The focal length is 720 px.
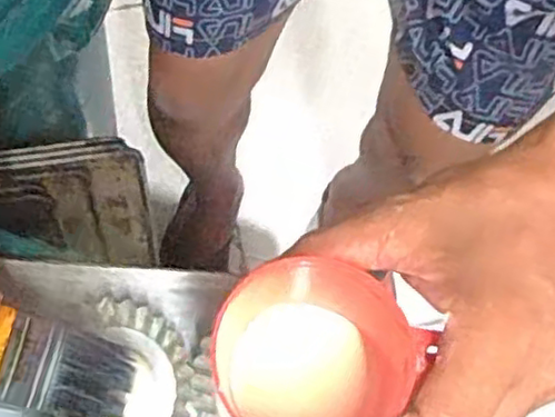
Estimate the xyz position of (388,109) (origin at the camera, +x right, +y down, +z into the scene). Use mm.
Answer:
(94, -86, 649)

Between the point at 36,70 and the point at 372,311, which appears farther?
the point at 36,70

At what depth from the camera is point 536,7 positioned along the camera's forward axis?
1.602 feet

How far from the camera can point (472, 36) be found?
1.698ft

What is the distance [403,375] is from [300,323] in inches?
2.04

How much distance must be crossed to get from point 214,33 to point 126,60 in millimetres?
526

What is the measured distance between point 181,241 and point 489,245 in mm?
679

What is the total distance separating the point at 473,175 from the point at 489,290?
0.050m

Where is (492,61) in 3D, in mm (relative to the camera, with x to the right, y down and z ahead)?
(144, -101, 522)

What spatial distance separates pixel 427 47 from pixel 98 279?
0.291 m

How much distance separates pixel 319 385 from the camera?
0.328 meters

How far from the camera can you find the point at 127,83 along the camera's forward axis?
40.90 inches

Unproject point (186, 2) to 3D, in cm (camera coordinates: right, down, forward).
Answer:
(-6.9, -15.2, 52.9)

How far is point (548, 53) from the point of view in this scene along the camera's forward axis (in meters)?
0.514

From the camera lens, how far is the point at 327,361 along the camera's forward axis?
330 mm

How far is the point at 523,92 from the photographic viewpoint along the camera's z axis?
1.754 feet

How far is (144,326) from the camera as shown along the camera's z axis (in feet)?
1.439

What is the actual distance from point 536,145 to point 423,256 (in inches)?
2.40

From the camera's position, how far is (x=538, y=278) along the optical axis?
10.14 inches
